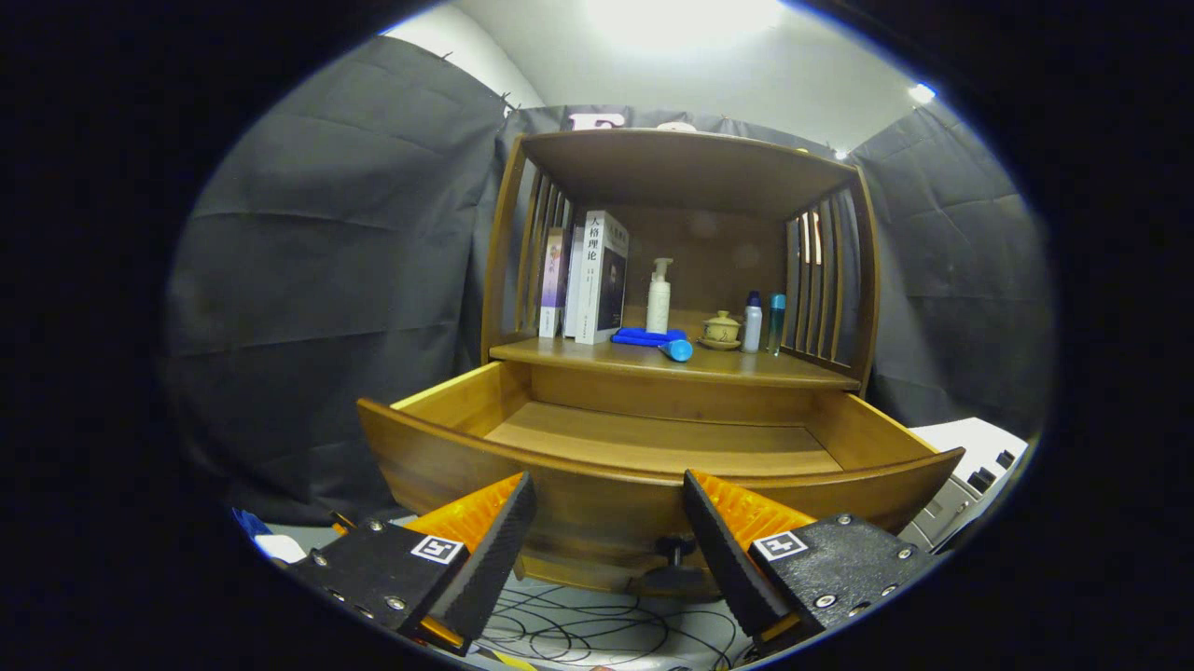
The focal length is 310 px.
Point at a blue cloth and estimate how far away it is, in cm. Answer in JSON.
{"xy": [631, 336], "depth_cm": 57.3}
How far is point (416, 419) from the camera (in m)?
0.181
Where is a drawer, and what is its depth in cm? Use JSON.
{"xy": [607, 431], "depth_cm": 41.9}
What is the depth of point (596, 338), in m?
0.533
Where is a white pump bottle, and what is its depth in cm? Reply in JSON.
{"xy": [660, 290], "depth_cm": 59.2}
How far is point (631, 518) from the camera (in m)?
0.149
